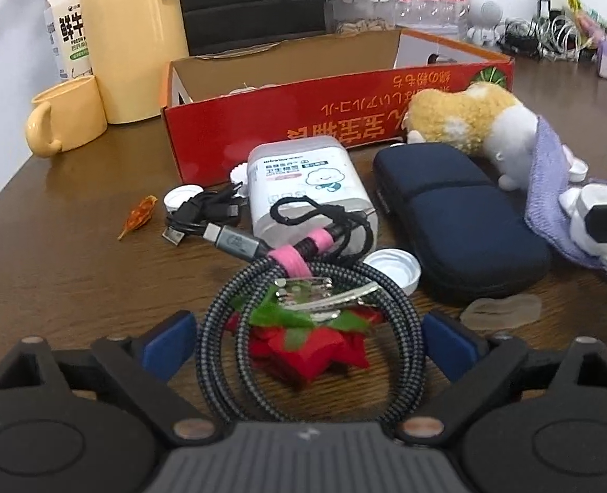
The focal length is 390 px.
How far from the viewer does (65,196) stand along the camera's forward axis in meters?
0.328

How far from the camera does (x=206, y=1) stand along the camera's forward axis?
520 mm

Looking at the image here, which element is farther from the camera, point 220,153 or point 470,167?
point 220,153

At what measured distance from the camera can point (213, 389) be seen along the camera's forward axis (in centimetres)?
13.2

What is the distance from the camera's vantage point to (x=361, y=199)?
0.644 ft

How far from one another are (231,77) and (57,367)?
0.460m

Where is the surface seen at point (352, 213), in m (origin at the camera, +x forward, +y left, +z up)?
(0.192, -0.024, 0.016)

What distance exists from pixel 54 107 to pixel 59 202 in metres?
0.163

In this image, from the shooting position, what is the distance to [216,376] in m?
0.135

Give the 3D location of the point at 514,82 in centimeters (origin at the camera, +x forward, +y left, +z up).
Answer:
(49.7, -32.3, 24.6)

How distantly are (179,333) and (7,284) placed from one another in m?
0.206

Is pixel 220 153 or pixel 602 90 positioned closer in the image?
pixel 220 153

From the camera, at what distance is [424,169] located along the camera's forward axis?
23.5 cm

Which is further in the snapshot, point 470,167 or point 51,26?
point 51,26

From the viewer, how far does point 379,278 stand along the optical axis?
0.159m

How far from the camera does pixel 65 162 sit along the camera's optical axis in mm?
399

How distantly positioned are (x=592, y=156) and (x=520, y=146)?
0.140 meters

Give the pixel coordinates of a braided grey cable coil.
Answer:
(412,345)
